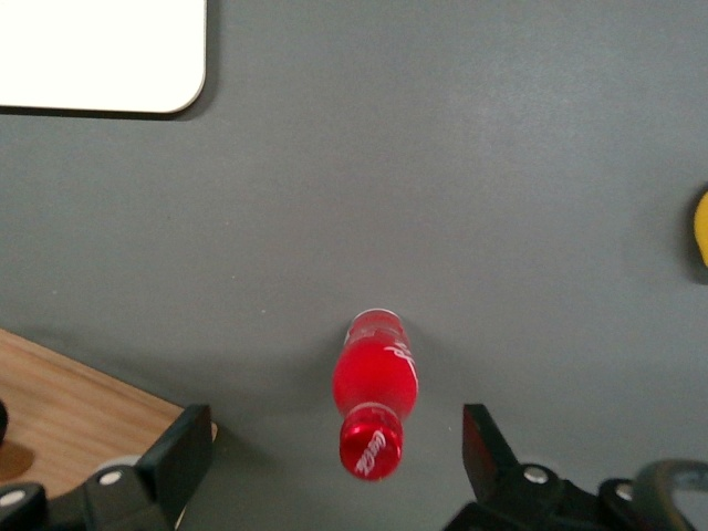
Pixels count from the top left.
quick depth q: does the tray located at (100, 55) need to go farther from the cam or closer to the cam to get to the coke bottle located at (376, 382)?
Closer.
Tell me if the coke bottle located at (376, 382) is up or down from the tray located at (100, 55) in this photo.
Down.
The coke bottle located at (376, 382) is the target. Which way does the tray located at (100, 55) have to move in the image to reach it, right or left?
Right.
